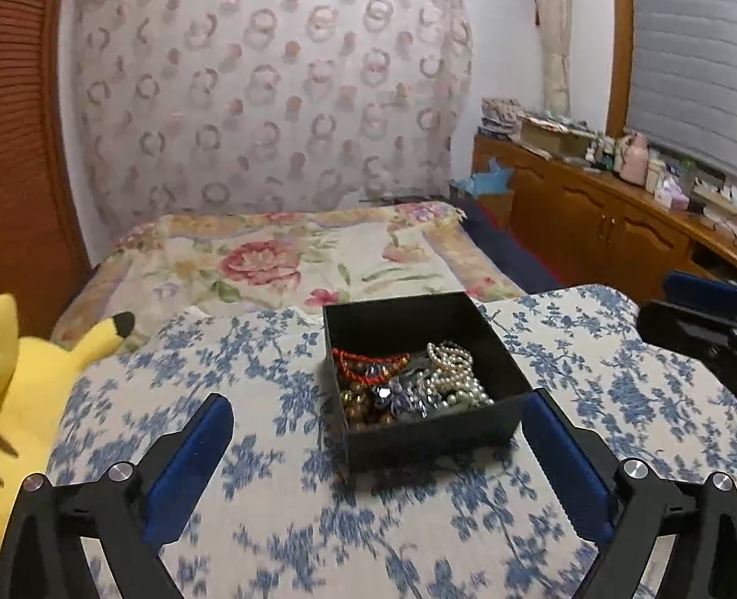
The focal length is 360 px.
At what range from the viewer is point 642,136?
3.817 ft

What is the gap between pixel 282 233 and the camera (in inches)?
48.30

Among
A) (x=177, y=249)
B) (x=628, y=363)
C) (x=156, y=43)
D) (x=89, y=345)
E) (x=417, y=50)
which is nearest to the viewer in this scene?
(x=628, y=363)

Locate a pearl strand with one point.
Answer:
(458, 372)

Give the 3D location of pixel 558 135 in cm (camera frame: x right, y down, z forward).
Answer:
(90.7, -78.6, 142.7)

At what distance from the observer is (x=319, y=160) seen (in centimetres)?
193.3

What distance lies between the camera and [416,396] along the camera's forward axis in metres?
0.251

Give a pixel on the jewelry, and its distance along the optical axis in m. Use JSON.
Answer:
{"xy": [407, 383], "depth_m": 0.261}

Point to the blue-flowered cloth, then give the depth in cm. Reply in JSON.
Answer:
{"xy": [272, 515], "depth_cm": 19.8}

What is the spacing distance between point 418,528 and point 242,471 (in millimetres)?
126

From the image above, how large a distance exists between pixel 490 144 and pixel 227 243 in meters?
1.626

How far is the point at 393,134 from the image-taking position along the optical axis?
1.940 metres

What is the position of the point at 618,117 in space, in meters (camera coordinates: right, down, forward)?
(1.338, -0.975, 1.411)

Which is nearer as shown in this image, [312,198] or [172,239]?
[172,239]

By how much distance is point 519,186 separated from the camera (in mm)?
1767

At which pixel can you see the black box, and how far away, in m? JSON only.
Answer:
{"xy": [425, 437], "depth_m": 0.215}

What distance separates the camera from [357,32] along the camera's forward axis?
157.2 centimetres

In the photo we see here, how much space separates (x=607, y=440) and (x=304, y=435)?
0.815 feet

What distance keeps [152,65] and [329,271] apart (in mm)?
1577

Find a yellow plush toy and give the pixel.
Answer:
(14, 399)

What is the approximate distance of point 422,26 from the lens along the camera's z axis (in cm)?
160.6

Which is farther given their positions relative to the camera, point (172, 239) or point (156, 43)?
point (156, 43)
